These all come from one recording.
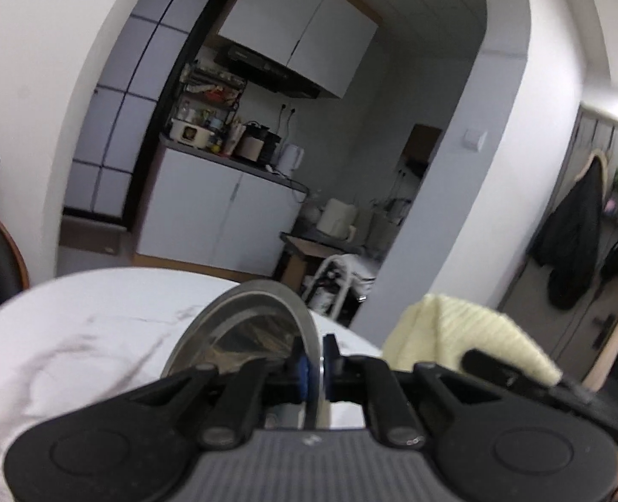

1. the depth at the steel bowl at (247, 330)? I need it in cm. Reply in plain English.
That's 18 centimeters.
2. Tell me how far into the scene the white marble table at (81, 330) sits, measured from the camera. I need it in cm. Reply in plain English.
Roughly 23 centimeters.
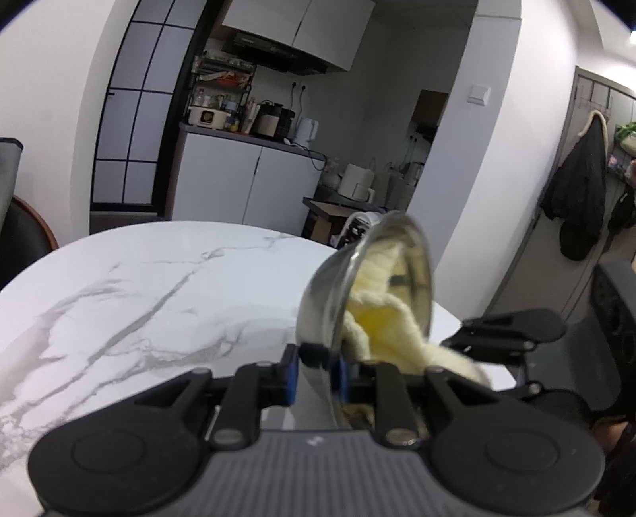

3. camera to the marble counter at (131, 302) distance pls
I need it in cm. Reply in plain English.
About 22 centimeters from the camera.
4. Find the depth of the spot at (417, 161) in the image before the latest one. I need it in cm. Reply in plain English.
Roughly 232 centimeters.
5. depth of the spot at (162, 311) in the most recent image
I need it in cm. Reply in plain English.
Estimated at 22 centimeters.
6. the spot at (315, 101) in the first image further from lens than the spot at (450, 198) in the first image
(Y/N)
Y.
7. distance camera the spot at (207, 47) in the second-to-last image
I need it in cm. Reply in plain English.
174 centimeters.
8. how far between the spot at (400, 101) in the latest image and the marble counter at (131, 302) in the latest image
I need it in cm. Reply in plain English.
It comes to 265 centimeters.
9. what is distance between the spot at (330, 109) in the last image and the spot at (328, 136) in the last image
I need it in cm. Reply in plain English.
I get 25 centimeters.
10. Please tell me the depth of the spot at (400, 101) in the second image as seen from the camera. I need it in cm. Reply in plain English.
About 214 centimeters.
